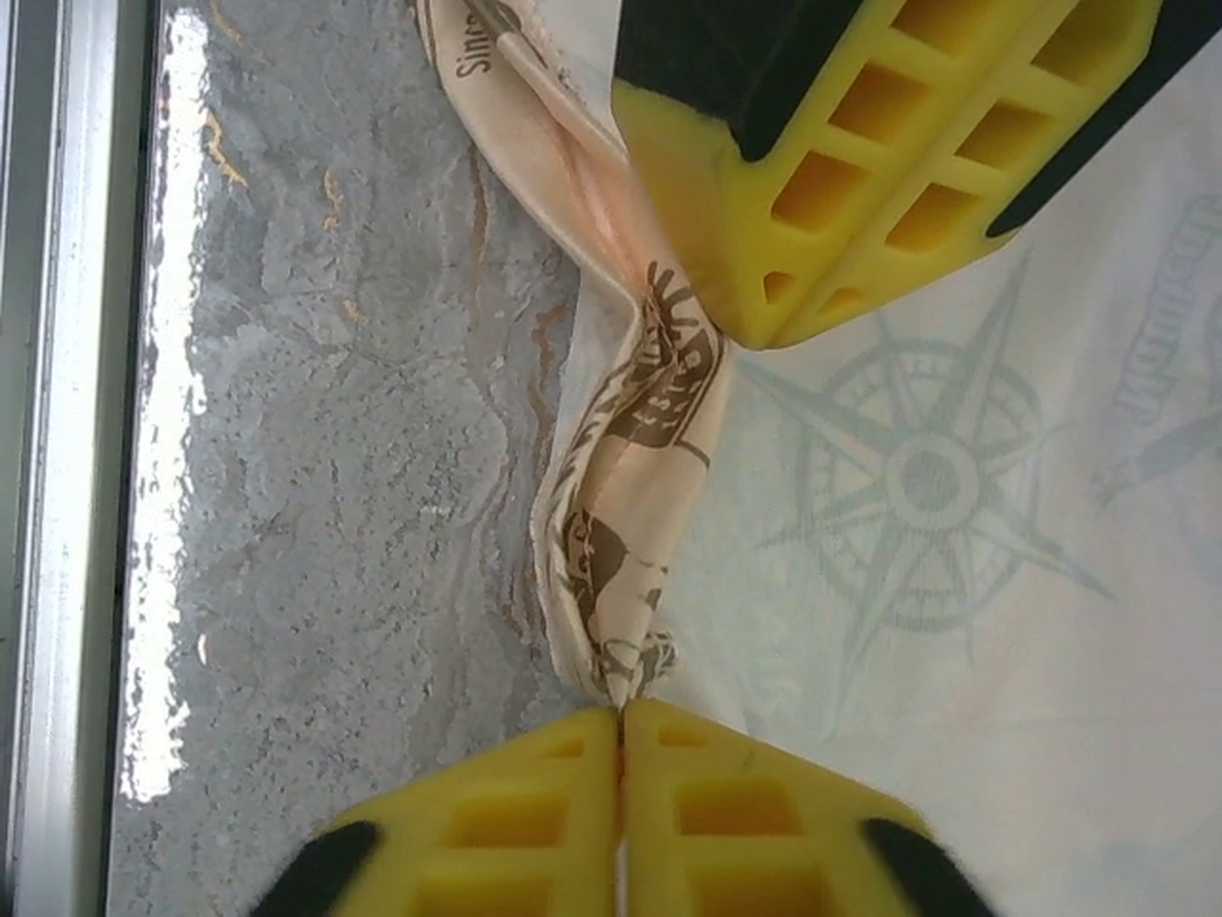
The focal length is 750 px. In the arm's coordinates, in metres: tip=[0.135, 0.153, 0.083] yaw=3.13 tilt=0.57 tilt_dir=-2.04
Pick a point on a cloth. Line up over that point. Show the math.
Cloth: pixel (930, 572)
Spot straight below the gripper: (529, 646)
Error right in the image ≈ 0.100 m
Error up in the image ≈ 0.012 m
Image right, in the arm's axes = (cos(yaw), sin(yaw)) = (cos(3.13), sin(3.13)) = (-1.000, 0.012)
Image up, in the arm's axes = (-sin(yaw), cos(yaw)) = (-0.012, -1.000)
Move = error right * image right + error up * image up = 0.100 * (-1.000, 0.012) + 0.012 * (-0.012, -1.000) = (-0.100, -0.011) m
Target = tip + move = (0.135, 0.153) + (-0.100, -0.011) = (0.035, 0.142) m
Distance to move = sqrt((-0.100)^2 + (-0.011)^2) = 0.101 m
Lined up before moving (within 0.02 m)? 0.101 >= 0.02, so no
